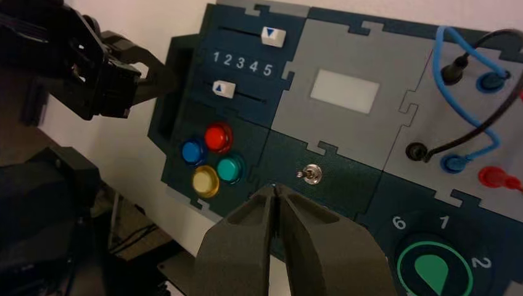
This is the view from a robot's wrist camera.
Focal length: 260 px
Input: Give me the range from the camera to the top switch at (311, 175).
Output: 22 centimeters
